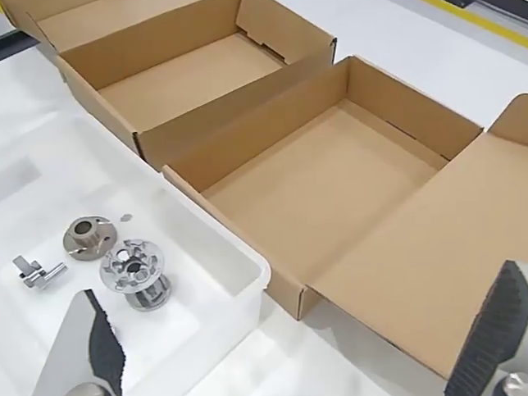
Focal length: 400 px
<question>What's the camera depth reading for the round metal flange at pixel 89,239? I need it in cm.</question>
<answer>41.6</answer>
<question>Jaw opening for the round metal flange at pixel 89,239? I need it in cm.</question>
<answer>5.6</answer>
